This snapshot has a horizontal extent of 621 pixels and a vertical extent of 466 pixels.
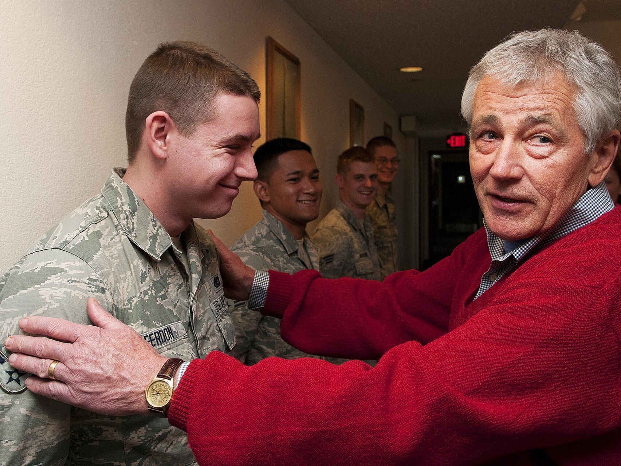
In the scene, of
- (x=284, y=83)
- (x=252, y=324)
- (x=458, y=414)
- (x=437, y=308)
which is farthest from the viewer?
(x=284, y=83)

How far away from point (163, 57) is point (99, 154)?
0.63m

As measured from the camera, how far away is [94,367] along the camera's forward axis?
41.2 inches

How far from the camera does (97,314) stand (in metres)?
1.12

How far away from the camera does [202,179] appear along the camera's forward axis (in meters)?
1.41

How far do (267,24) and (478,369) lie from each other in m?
3.06

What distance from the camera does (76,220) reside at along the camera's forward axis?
4.20ft

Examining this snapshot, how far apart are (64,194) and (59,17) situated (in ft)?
1.80

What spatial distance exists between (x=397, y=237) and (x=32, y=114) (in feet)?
16.3

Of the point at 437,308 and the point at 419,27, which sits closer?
the point at 437,308

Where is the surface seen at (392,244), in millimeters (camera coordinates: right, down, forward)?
(877, 120, 5691)

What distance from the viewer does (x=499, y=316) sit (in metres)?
1.05

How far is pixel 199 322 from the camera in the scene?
1507mm

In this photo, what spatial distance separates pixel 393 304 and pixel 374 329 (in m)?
0.11

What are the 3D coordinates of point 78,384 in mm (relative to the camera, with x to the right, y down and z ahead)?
(-444, 291, 1047)

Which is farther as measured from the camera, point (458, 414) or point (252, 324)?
point (252, 324)

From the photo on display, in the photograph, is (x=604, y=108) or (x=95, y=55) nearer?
(x=604, y=108)

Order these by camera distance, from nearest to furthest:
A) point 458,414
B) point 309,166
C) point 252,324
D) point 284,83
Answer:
1. point 458,414
2. point 252,324
3. point 309,166
4. point 284,83

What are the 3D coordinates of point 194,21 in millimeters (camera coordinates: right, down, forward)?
(-558, -1023, 2621)

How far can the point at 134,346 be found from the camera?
1094 millimetres

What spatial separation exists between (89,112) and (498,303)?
1485 mm

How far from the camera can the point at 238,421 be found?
1.00 m

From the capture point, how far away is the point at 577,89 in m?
1.20
